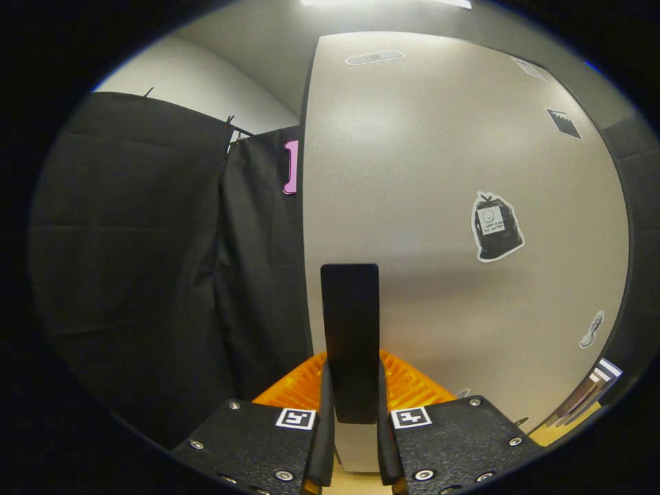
the pale beige cabinet door at (449, 171) depth from viewpoint (metres) = 0.12
the dark flat upright handle at (350, 323) camera depth (metres) = 0.12
extra depth of the surface at (287, 298) over the surface at (384, 182) (metres) = 0.71
camera-to-surface at (463, 136) distance (metres) = 0.11
